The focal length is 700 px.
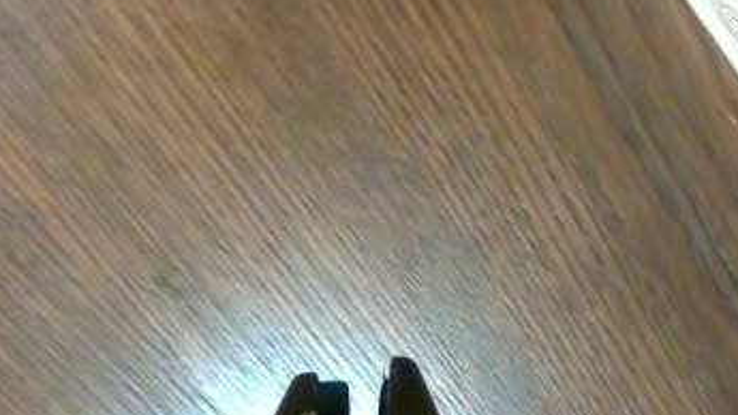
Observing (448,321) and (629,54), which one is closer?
(629,54)

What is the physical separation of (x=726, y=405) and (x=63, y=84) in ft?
0.523

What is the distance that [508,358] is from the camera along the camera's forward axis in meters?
0.158

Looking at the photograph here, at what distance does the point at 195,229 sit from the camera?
144 mm

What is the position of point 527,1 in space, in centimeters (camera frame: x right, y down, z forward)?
(2.8, -3.7, 12.4)

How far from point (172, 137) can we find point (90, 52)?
0.022 meters

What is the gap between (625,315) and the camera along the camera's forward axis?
0.502 ft

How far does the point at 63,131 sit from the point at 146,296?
0.132ft

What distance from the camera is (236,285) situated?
15.0 centimetres

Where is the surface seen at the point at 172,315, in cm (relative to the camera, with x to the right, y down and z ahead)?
(-4.4, 2.4, 15.4)

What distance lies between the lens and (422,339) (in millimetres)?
156

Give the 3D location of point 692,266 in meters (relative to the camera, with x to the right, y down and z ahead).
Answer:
(0.067, 0.012, 0.148)

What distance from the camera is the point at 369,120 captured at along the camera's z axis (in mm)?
134

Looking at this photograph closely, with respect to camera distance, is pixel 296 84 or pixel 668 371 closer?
pixel 296 84

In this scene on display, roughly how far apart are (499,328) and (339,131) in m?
0.057

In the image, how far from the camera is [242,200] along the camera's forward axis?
141 mm

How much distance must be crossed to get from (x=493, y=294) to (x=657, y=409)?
0.050 meters

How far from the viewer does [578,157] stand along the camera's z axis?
0.450 ft

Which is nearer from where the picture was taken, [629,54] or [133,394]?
[629,54]

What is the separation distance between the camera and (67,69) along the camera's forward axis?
129 millimetres

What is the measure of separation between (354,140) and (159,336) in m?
0.064
